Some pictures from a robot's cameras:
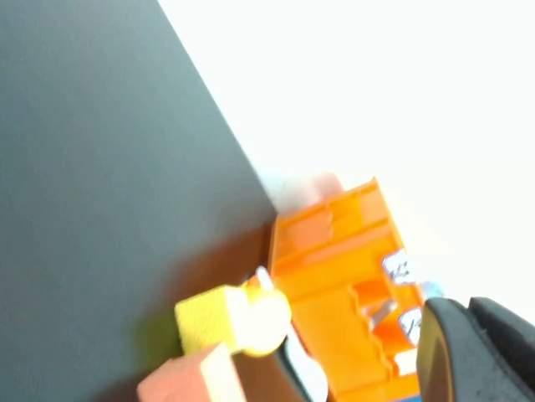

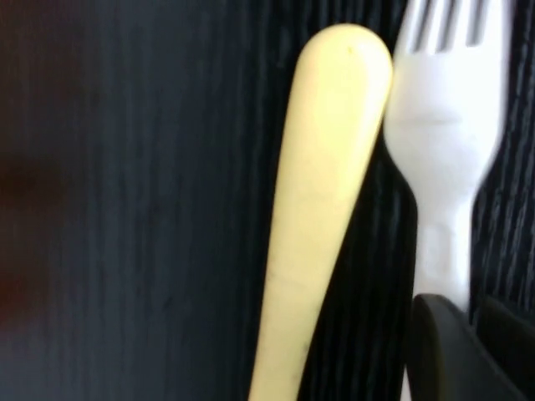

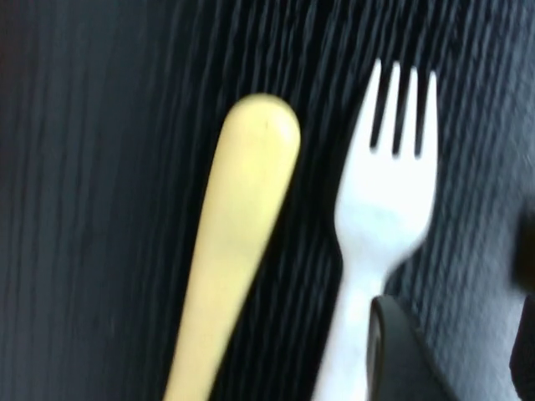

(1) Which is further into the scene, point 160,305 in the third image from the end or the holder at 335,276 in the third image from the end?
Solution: the holder at 335,276 in the third image from the end
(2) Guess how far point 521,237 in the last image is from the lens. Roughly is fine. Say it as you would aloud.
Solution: fifteen centimetres
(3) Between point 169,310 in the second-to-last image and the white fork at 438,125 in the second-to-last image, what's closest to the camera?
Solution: the white fork at 438,125 in the second-to-last image
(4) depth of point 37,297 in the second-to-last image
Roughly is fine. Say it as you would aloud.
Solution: fifteen centimetres
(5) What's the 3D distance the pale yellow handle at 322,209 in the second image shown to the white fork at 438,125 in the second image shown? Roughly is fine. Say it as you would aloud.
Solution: three centimetres
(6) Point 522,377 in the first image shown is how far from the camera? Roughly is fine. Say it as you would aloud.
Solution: nine centimetres
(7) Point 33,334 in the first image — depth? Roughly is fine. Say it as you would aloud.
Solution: twenty centimetres
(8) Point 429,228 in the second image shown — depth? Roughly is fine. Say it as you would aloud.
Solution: twelve centimetres
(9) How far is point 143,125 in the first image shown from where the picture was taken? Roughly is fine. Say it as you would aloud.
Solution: thirty-five centimetres
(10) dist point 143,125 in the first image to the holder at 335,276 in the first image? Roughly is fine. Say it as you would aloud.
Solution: twenty-two centimetres
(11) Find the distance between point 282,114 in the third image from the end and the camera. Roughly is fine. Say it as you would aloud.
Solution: fifty-seven centimetres
